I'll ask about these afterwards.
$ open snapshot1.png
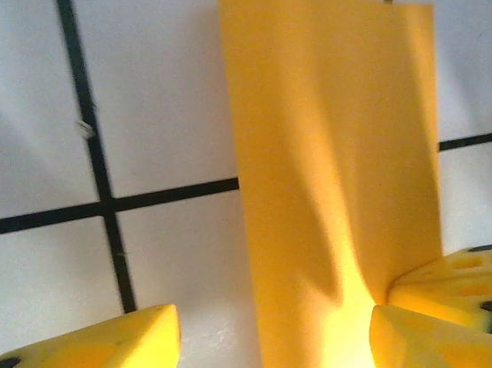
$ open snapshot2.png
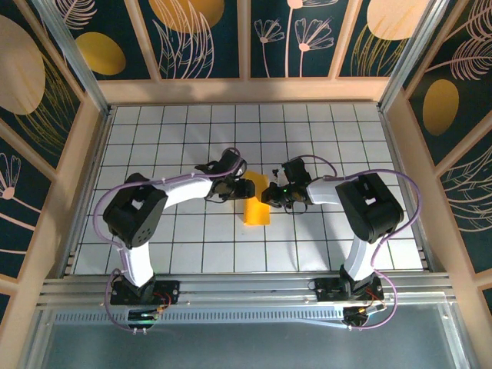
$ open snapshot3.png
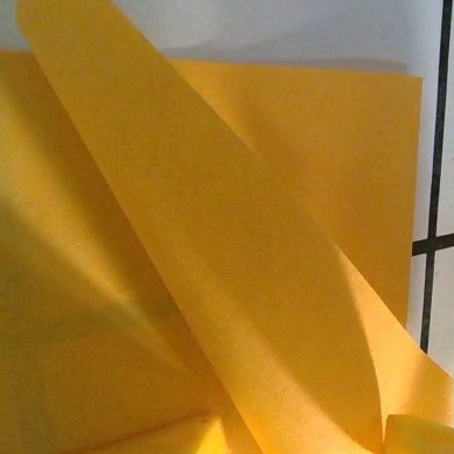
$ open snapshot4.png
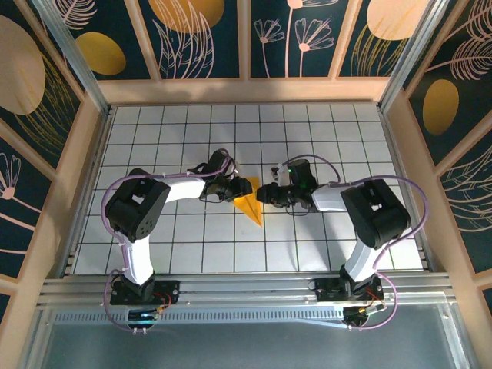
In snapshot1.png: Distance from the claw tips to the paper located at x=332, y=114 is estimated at 68 millimeters.
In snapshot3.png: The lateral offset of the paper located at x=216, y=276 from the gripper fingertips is 14 millimeters to the left.
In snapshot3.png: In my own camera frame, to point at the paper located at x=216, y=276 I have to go up.
